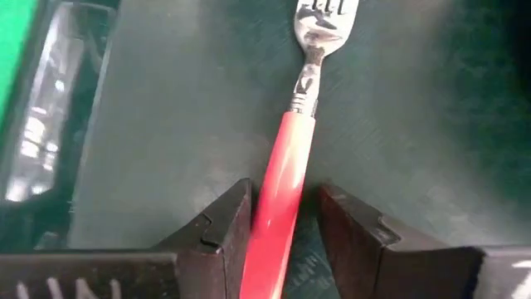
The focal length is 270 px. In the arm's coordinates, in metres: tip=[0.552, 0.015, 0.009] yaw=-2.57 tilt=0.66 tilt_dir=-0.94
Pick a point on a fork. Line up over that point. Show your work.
Fork: pixel (292, 158)
Going straight down, the gripper lands at: (290, 194)
Offset right in the image ≈ 0.000 m
Offset up in the image ≈ 0.012 m
Image right, in the arm's axes = (cos(yaw), sin(yaw)) = (cos(-2.57), sin(-2.57)) = (-0.841, -0.541)
Image up, in the arm's axes = (-sin(yaw), cos(yaw)) = (0.541, -0.841)
Move = offset right × image right + offset up × image up = 0.000 × (-0.841, -0.541) + 0.012 × (0.541, -0.841) = (0.006, -0.010) m
Target = tip + move = (0.552, 0.015) + (0.006, -0.010) = (0.558, 0.005) m
Distance to move = √(0.006² + (-0.010)²) = 0.012 m
Lined up before the move (within 0.02 m)? 0.012 < 0.02, so yes
